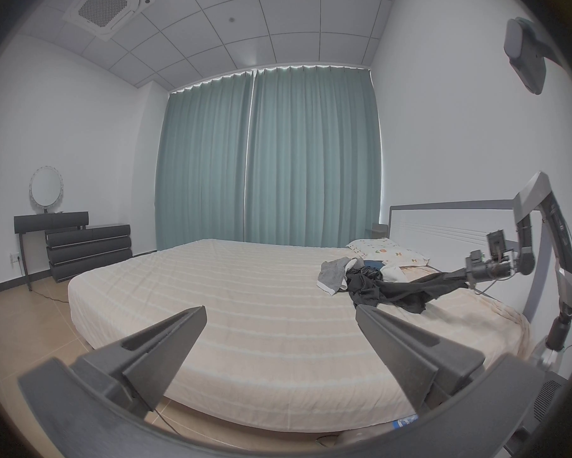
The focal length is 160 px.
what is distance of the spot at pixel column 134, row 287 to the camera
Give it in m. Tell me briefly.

It's roughly 0.52 meters from the lens.

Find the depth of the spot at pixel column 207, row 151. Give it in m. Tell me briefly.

Around 2.04 meters.

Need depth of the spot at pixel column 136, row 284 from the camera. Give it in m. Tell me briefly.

Estimated at 0.54 meters.

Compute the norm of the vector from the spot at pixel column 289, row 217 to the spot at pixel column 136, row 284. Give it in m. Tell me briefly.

Just about 1.68 meters.

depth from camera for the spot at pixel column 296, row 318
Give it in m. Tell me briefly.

0.49 meters.

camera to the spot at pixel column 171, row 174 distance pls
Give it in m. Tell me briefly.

2.15 meters from the camera.

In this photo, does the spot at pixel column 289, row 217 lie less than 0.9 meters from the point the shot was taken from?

No

